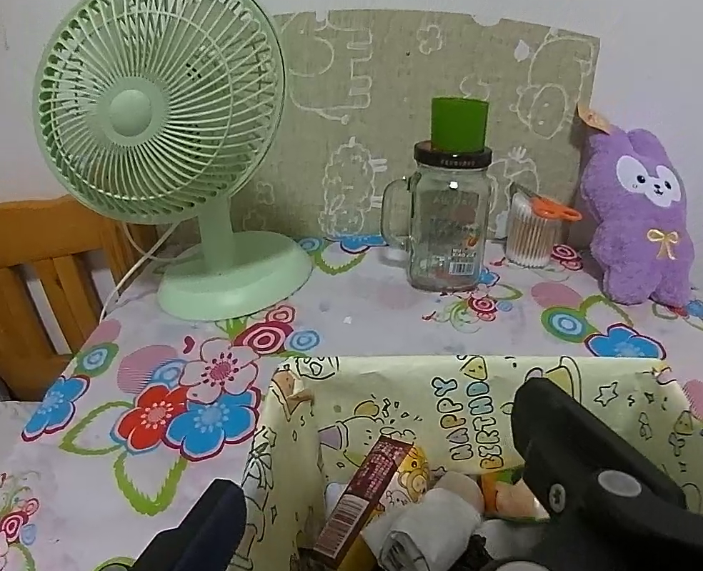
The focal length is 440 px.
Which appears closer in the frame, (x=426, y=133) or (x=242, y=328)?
(x=242, y=328)

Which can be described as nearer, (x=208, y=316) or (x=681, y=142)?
(x=208, y=316)

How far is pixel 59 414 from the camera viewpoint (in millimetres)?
303

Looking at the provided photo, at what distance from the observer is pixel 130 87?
0.257m

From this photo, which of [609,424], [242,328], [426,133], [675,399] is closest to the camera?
[675,399]

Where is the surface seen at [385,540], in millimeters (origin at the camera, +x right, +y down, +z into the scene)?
(11, 93, 141)

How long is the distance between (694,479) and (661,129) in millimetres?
493

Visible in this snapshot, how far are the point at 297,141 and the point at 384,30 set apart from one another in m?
0.165

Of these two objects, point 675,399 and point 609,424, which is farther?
point 609,424

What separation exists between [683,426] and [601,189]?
1.115 ft

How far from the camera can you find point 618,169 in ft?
1.334

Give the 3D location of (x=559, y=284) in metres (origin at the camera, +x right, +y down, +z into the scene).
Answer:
(0.220, -0.007, 0.435)

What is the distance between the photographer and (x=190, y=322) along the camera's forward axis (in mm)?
404

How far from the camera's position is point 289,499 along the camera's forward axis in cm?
16.2

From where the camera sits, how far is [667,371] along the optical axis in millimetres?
173

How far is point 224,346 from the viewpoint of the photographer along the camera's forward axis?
0.367 metres

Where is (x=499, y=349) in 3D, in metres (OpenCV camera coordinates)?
(0.122, 0.052, 0.346)

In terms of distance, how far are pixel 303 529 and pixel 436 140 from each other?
12.82 inches

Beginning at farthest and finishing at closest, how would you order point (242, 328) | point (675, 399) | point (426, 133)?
point (426, 133), point (242, 328), point (675, 399)

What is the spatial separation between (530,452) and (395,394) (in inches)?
4.73

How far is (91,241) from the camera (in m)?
0.535

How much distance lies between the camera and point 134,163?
0.965ft

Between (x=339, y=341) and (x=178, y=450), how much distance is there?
0.159 m
